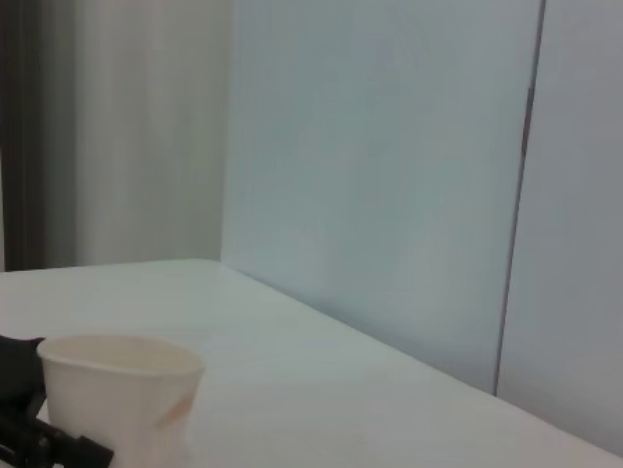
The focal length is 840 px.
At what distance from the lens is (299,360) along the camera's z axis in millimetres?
647

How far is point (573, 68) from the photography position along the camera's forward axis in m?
0.520

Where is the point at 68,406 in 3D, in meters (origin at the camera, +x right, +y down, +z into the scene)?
(-0.114, 0.081, 0.396)

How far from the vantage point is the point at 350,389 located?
0.599 meters

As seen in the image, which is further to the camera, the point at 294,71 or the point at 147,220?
the point at 147,220

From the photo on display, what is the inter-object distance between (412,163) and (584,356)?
0.195m

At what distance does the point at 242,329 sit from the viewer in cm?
71.1

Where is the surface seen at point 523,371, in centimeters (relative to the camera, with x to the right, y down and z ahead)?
(14.5, 9.4, 57.7)

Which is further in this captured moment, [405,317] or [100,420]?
[405,317]

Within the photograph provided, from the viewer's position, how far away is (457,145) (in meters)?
0.605

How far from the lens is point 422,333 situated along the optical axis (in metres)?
0.655

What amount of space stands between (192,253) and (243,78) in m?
0.403

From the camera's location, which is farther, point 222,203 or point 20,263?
point 20,263

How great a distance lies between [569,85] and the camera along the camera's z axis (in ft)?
1.719

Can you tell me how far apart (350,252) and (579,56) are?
0.270 metres

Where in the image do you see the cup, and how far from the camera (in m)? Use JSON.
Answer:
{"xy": [120, 425], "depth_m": 0.398}

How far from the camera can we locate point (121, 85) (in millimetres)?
1291

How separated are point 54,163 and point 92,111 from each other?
204 millimetres
